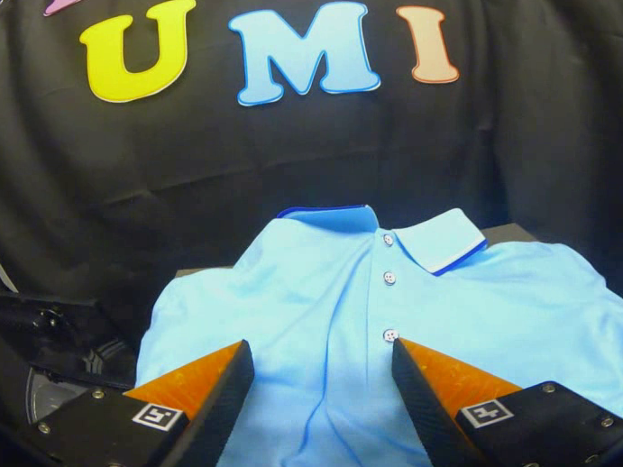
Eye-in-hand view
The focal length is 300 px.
Is distance camera to the surface at (350,131) smaller than 2m? Yes.
If I'm looking through this camera, how far away is the surface at (561,224)? (Unit: m) Use a full sentence. From the viewpoint of this photo, the surface at (561,224) is 0.618m away.
Along the viewing direction, how far away is the surface at (535,115)? (Unit: m) Use a full sentence. From the lens, the surface at (535,115) is about 0.592m away.
Compute the depth of the surface at (360,119) in camera coordinates. (Unit: m) Use a full sentence. From the viewpoint of this photo, the surface at (360,119) is 0.693m away.
At what distance from the camera does the surface at (544,111) appear? (Unit: m) Use a full sentence. The surface at (544,111) appears at a camera distance of 0.566m.
Tell me the distance from the camera to the surface at (416,111). (Unit: m) Use a full sentence. Along the camera's viewing axis, the surface at (416,111) is 0.701m out.
Give the depth of the surface at (370,191) relative to the camera. (Unit: m) Use a full sentence. From the viewpoint of this photo, the surface at (370,191) is 0.787m away.
